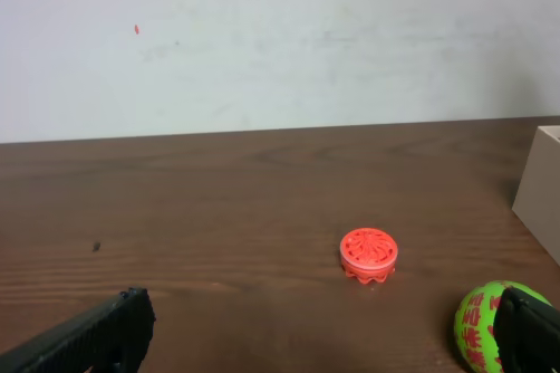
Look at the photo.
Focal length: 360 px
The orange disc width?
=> About 51 mm
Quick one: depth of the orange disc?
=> About 327 mm
